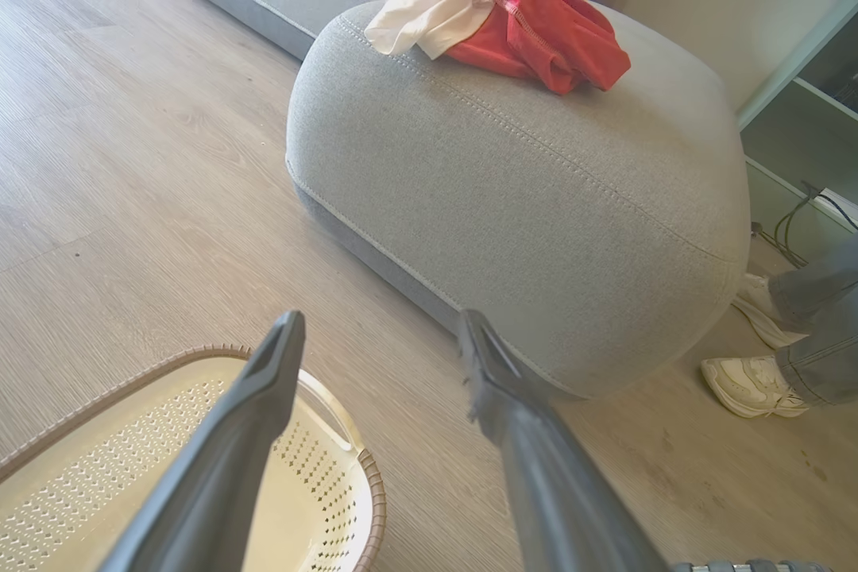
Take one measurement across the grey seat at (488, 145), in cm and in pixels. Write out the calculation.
Actual size ≈ 53.0 cm
Opposite edges: (311, 47), (739, 284)
Size in pixels = √((739 − 311)² + (284 − 47)²) = 489 px
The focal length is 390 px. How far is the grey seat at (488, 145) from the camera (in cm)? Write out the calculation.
Distance = focal length × actual size / size in pixels = 390 × 53.0 / 489 = 42.3 cm
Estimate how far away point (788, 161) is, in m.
1.244
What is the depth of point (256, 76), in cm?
95.7
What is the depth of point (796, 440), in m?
0.733
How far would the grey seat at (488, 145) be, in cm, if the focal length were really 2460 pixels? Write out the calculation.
Distance = focal length × actual size / size in pixels = 2460 × 53.0 / 489 = 266.6 cm
